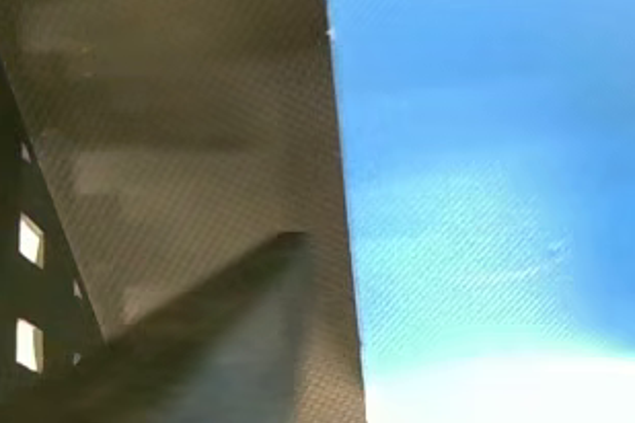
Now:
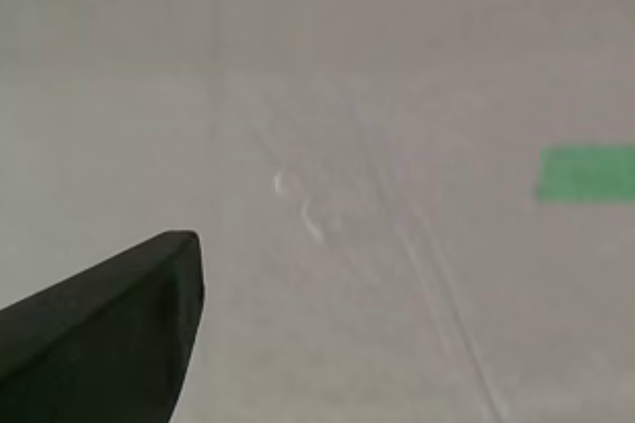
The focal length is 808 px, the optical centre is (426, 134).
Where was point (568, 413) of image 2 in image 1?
out of view
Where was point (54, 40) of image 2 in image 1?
out of view
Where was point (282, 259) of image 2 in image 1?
out of view
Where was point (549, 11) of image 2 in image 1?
out of view
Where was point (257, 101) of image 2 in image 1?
out of view
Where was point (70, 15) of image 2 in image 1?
out of view
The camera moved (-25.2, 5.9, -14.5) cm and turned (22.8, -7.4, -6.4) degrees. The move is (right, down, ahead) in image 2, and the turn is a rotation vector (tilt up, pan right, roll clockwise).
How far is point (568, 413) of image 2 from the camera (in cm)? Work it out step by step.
Match in image 1: out of view, so can't triangulate
Depth ≈ 25.9 cm
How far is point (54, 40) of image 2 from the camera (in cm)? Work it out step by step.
Match in image 1: out of view, so can't triangulate
Depth ≈ 28.5 cm
